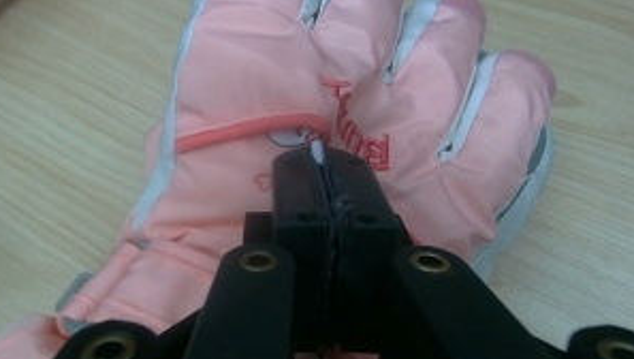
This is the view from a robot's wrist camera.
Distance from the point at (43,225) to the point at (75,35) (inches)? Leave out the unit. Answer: 4.6
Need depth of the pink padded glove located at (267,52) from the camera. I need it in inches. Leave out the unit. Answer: 4.6
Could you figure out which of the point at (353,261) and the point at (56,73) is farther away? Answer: point at (56,73)
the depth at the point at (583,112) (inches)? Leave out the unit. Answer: 8.3
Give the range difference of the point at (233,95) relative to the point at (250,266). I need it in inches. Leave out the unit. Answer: 1.7
